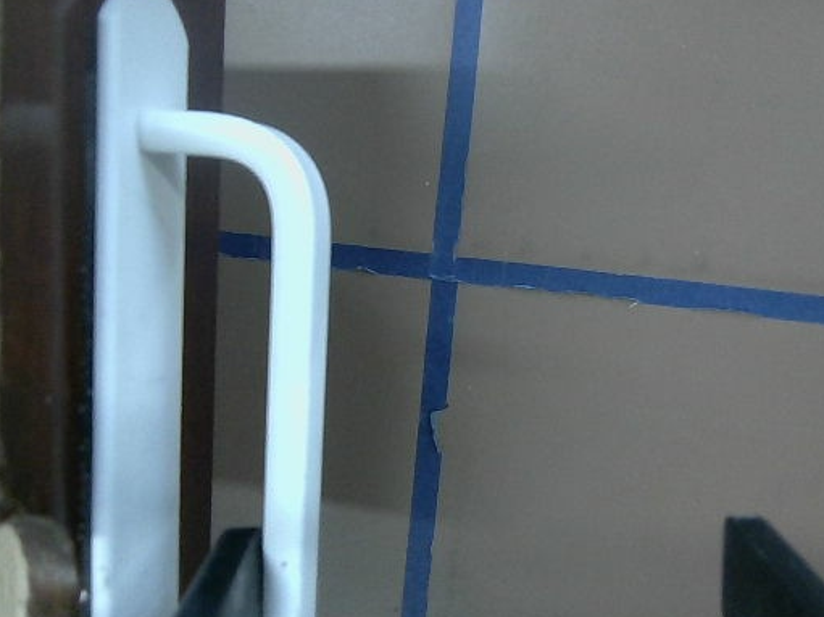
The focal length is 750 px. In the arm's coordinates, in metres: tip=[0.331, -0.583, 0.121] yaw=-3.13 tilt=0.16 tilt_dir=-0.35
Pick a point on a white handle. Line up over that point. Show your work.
White handle: at (147, 128)
Spot straight below the gripper: (517, 407)
Offset right in the picture: about -0.058 m
Offset up in the picture: about 0.085 m
Picture right, in the arm's axes = (cos(yaw), sin(yaw)) = (cos(-3.13), sin(-3.13)) = (-1.000, -0.012)
Picture up, in the arm's axes = (-sin(yaw), cos(yaw)) = (0.012, -1.000)
Move = offset right * picture right + offset up * picture up = -0.058 * (-1.000, -0.012) + 0.085 * (0.012, -1.000) = (0.059, -0.084) m
New position = tip + move = (0.331, -0.583) + (0.059, -0.084) = (0.390, -0.667) m
Distance to move = sqrt(0.059^2 + (-0.084)^2) = 0.103 m
Already lined up (within 0.02 m)? 0.103 >= 0.02, so no
